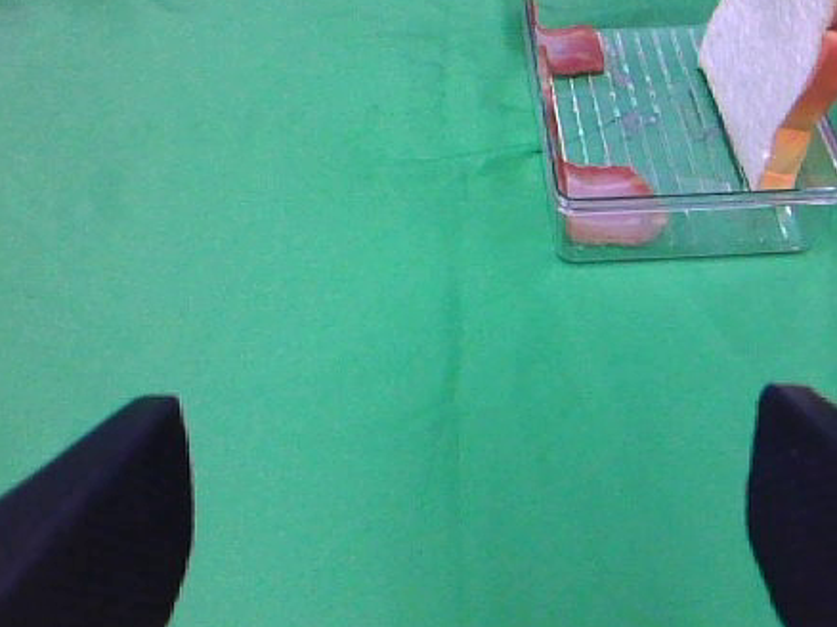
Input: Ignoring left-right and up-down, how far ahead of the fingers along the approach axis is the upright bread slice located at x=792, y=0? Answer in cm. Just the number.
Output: 32.6
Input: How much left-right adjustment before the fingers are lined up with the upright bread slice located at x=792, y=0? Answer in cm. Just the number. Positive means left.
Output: -15.0
